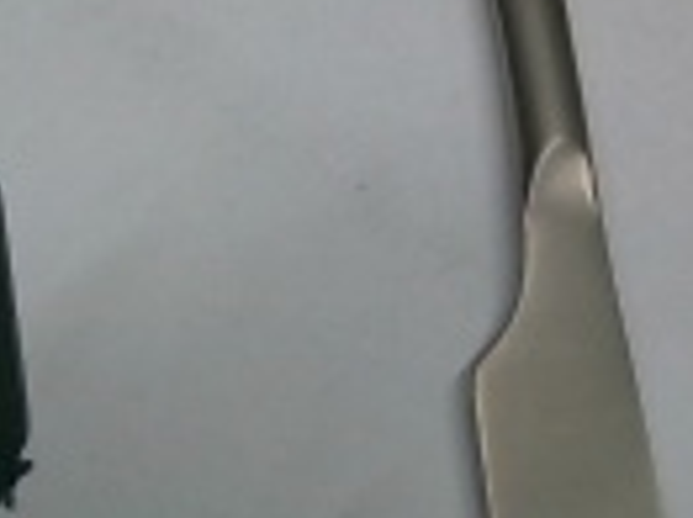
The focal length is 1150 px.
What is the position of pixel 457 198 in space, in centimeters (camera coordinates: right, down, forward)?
(1.6, -0.9, 16.4)

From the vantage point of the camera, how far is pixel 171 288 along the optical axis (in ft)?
0.506

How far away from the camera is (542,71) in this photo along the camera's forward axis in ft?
0.567

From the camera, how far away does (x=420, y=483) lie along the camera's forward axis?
13.9 cm

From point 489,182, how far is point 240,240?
3.7cm

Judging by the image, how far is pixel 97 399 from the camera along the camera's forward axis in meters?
0.144

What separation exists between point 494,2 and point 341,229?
54 mm

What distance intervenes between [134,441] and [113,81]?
0.195 feet

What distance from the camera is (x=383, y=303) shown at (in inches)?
6.04

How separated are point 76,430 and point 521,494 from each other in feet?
0.174

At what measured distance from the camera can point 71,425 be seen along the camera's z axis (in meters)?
0.143

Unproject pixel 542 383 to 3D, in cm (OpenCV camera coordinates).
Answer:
(2.5, 1.5, 14.4)

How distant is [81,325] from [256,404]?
2.5cm

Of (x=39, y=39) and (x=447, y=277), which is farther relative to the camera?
(x=39, y=39)

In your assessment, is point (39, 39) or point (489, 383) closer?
point (489, 383)

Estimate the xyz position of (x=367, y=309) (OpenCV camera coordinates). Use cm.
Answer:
(0.3, 0.6, 15.3)

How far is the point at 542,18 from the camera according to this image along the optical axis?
0.588ft

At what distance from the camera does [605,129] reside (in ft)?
0.566

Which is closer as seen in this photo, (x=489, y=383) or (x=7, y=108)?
(x=489, y=383)

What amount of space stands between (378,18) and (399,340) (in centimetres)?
6.1

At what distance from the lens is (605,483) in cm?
13.7
